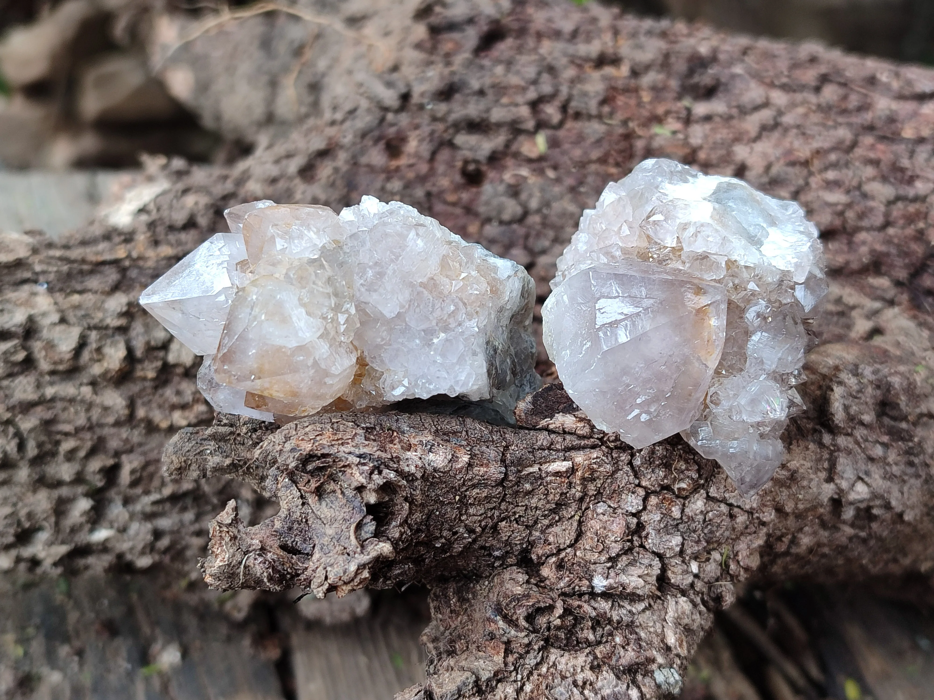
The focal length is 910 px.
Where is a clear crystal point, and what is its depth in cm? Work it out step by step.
Pixel: (668, 355)
Edge pixels: (651, 162), (741, 492)
Apparent span = √((741 − 651)² + (492 − 162)²) = 342 px
Physical span ≈ 5.0 cm
Distance = focal length × physical span ÷ apparent span = 910 × 5.0 ÷ 342 = 13.3 cm
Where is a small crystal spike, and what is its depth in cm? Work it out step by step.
Pixel: (198, 293)
Edge pixels: (175, 336), (229, 233)
Apparent span = √((229 − 175)² + (336 − 233)²) = 116 px
Physical span ≈ 1.7 cm
Distance = focal length × physical span ÷ apparent span = 910 × 1.7 ÷ 116 = 13.3 cm
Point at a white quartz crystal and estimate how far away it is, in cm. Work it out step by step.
Pixel: (348, 312)
Edge pixels: (141, 298), (531, 323)
Apparent span = √((531 − 141)² + (323 − 298)²) = 391 px
Physical span ≈ 5.8 cm
Distance = focal length × physical span ÷ apparent span = 910 × 5.8 ÷ 391 = 13.5 cm
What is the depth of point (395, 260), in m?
0.134
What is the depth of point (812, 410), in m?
0.155
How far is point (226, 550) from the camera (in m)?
0.126
